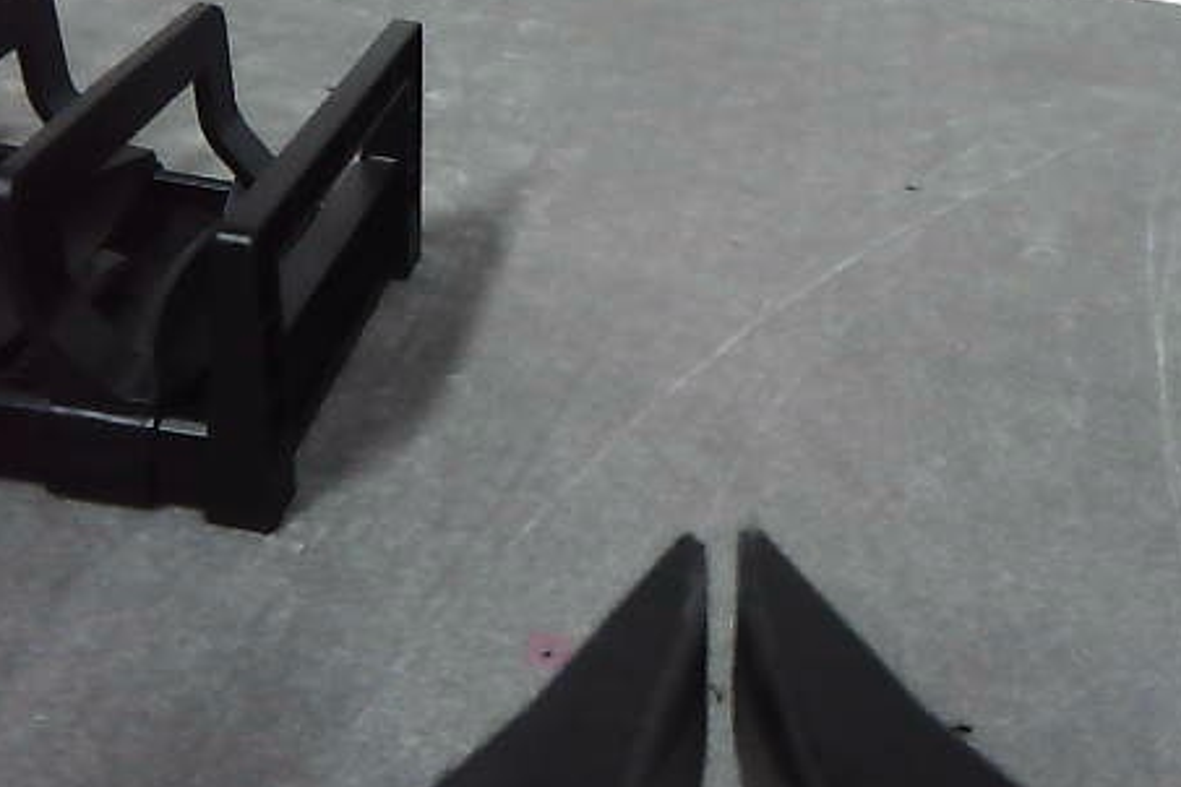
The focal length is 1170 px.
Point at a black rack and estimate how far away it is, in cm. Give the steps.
Location: (97, 321)
Opposite edges: (98, 496), (156, 36)
Size in pixels = sqrt((156 - 98)^2 + (496 - 36)^2) = 464 px
True size ≈ 11.2 cm
Distance from the camera = focal length * true size / size in pixels = 1170 * 11.2 / 464 = 28.2 cm
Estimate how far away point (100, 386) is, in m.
0.262
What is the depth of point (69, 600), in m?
0.245
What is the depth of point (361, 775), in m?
0.224
